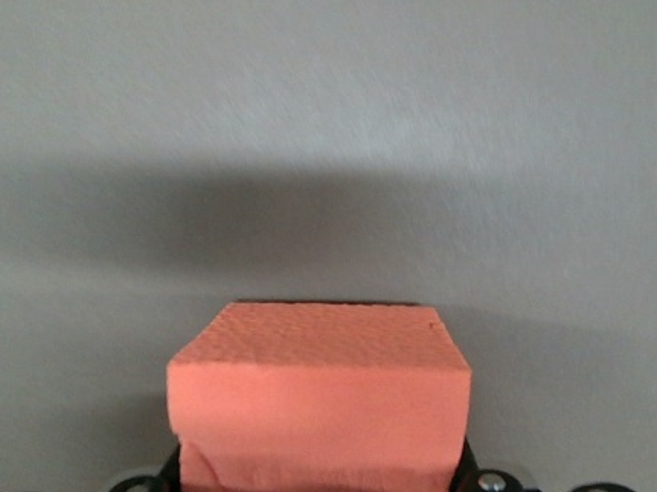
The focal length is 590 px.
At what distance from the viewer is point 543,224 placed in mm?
163

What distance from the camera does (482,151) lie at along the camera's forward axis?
16.1 cm

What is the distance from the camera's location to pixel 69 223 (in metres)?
0.170

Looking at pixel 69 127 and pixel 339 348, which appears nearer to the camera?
pixel 339 348

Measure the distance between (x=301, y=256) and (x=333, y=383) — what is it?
0.061m

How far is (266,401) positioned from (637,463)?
122 mm

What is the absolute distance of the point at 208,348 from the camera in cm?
12.3

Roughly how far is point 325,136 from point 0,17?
0.094 metres

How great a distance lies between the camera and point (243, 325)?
142 mm

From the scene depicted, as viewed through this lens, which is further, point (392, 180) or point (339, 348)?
point (392, 180)

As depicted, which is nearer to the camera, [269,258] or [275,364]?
[275,364]

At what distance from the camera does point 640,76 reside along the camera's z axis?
0.158 metres

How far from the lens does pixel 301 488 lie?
0.380 ft

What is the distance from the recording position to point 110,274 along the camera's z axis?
17.1 cm

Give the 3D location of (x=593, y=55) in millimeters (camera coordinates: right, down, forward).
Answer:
(74, -53, 158)

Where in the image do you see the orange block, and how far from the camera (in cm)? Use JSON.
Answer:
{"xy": [319, 431], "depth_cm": 11.4}

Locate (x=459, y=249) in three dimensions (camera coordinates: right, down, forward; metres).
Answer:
(0.037, 0.001, 0.164)

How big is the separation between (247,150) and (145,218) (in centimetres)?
3.5
